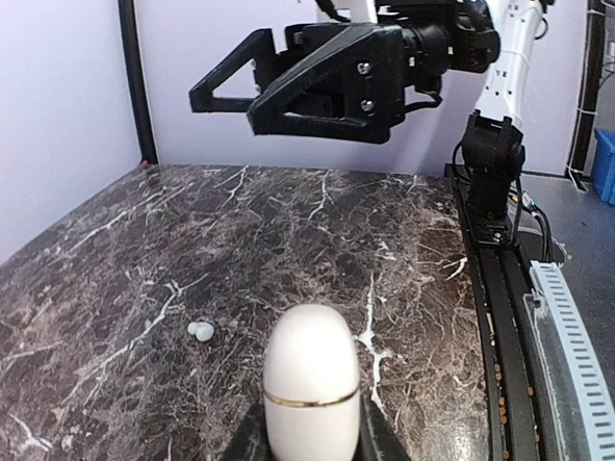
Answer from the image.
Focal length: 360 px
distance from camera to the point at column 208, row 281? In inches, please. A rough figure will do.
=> 16 inches.
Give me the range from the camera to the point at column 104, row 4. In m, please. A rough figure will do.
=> 0.61 meters.
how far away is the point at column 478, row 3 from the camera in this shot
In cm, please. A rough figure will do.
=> 26 centimeters.
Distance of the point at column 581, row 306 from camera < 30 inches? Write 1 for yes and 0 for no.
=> 1
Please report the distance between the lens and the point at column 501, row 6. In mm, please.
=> 293 millimeters.
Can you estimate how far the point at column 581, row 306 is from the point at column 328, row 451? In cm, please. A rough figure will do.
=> 40 centimeters.
